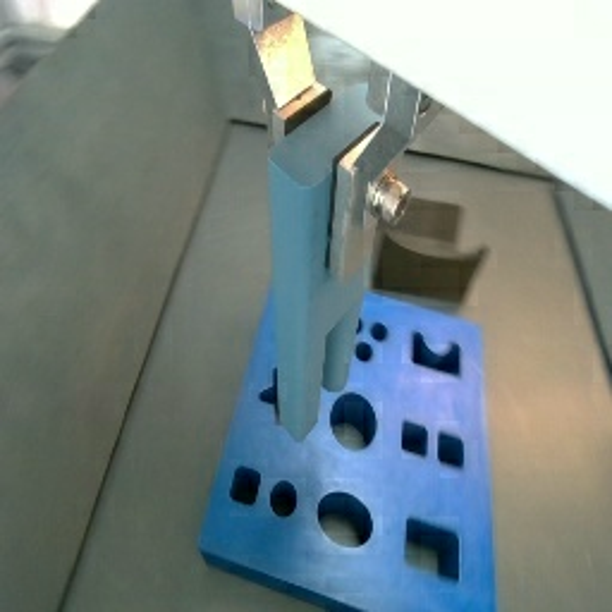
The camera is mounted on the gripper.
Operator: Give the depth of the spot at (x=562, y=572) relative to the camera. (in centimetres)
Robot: Around 33.9 centimetres
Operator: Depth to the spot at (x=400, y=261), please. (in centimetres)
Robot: Around 44.9 centimetres
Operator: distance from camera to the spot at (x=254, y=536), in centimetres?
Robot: Around 29.5 centimetres
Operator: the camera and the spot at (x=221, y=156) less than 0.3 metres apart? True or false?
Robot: False
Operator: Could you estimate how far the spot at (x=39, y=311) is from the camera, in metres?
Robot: Around 0.337 metres
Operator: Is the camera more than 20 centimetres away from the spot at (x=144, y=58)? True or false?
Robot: True
